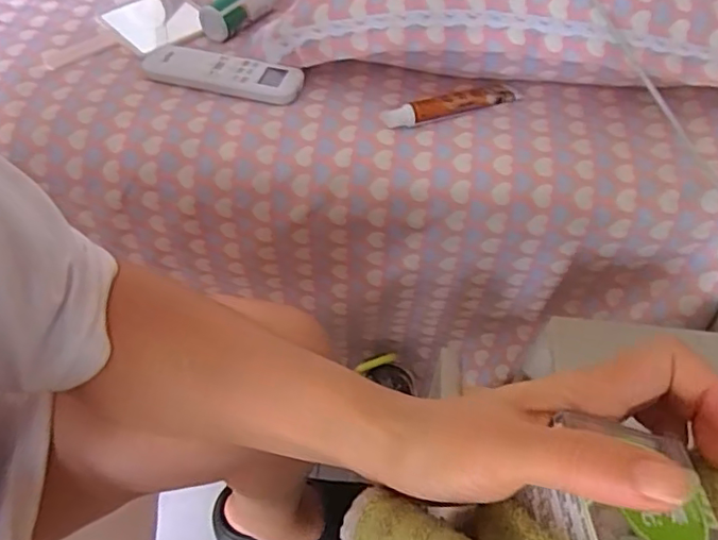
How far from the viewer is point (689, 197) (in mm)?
450

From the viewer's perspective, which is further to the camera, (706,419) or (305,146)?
(305,146)

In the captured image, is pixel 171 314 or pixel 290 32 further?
pixel 290 32

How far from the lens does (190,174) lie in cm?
48.3

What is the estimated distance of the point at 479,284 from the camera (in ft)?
1.766

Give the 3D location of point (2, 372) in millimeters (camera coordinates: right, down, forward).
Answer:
(-168, 48, 284)

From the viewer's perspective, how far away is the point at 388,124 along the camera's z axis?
0.492 meters

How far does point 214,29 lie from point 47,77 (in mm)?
152

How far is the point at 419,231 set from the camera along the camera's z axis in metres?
0.483

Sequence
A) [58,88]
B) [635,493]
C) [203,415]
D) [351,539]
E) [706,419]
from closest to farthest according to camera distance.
[635,493] → [706,419] → [351,539] → [203,415] → [58,88]

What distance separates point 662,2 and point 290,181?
0.314 metres

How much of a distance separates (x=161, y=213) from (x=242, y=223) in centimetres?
7.0

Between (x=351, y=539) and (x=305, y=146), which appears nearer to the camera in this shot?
(x=351, y=539)

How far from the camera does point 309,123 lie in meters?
0.496

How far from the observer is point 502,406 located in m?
0.212

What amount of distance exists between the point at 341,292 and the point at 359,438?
0.321 m

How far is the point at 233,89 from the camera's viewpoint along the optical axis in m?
0.512

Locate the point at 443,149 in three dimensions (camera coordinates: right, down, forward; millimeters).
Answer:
(67, -96, 478)

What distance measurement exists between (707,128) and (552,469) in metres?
0.405

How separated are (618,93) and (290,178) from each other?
293 mm

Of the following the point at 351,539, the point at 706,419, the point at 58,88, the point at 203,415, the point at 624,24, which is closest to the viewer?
the point at 706,419

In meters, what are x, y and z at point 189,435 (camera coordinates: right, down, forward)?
(-0.091, 0.088, 0.322)

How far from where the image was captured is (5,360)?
0.277 metres
